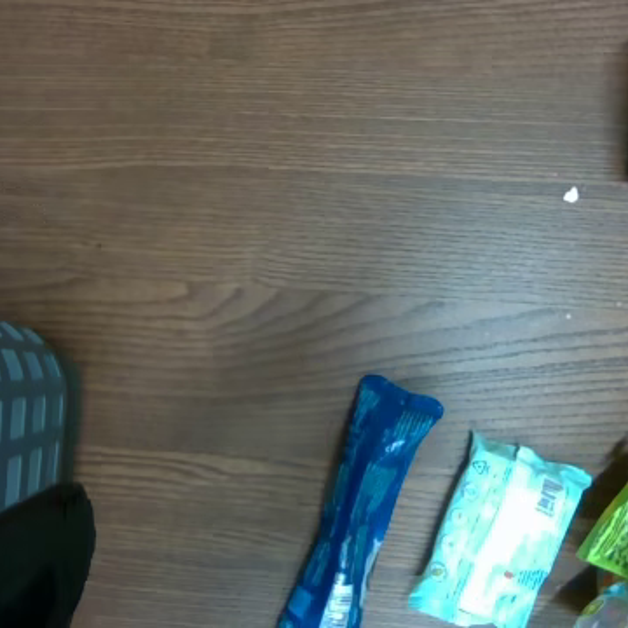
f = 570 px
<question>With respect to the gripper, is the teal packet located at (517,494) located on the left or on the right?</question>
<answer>Right</answer>
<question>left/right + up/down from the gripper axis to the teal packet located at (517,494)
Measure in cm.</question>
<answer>Right by 8.9 centimetres; down by 19.8 centimetres</answer>
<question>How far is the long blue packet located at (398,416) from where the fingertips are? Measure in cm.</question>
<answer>28.4 centimetres</answer>
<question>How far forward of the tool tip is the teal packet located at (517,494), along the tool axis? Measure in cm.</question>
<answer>21.3 centimetres</answer>
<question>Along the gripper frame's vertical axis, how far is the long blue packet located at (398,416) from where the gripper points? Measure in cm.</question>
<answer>Down by 15.4 centimetres</answer>
